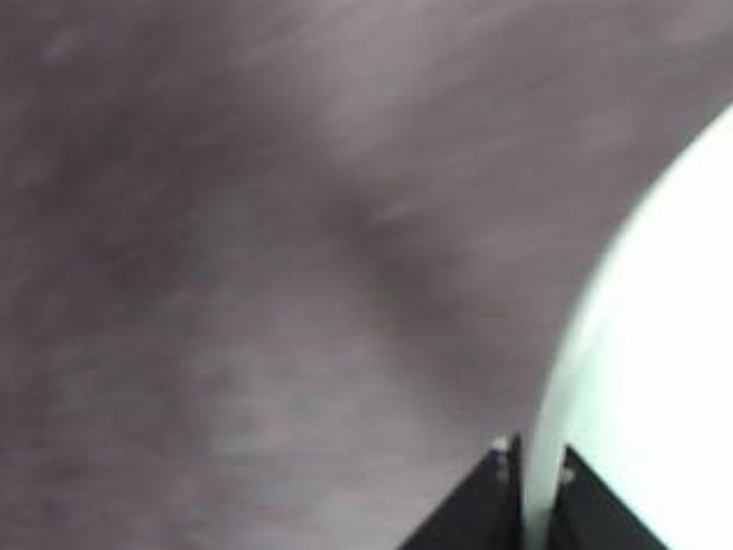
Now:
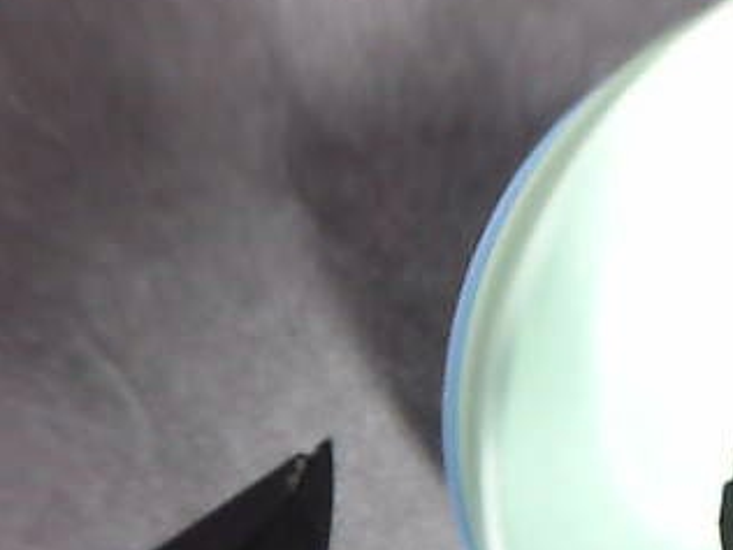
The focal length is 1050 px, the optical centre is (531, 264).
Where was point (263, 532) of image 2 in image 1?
on the gripper
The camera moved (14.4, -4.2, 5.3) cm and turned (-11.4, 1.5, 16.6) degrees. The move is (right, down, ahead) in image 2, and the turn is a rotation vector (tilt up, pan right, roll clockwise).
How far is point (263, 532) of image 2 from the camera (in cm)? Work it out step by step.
In image 1: it moves with the camera, so can't triangulate
Estimated depth: about 10.4 cm
